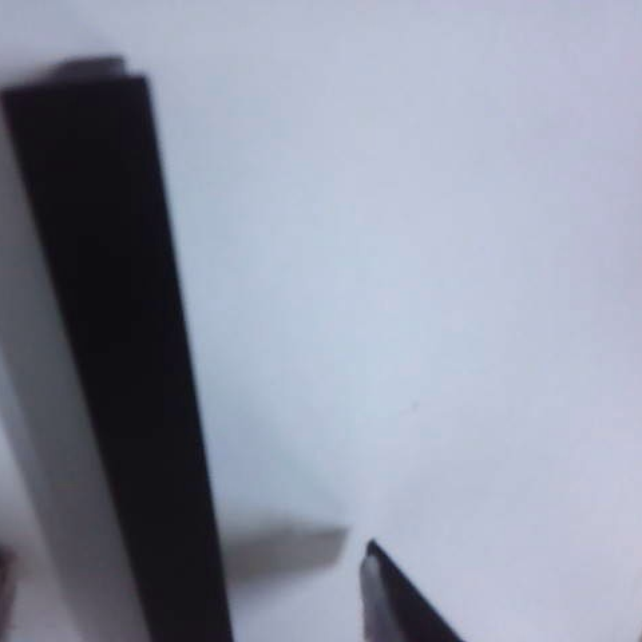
Tool tip up/down in camera frame to the handle located at column 107, row 336 = up
lateral move to align with the handle located at column 107, row 336 = 9 millimetres left
the handle located at column 107, row 336 forward offset from fingertips along the gripper's pointing direction = 8 millimetres
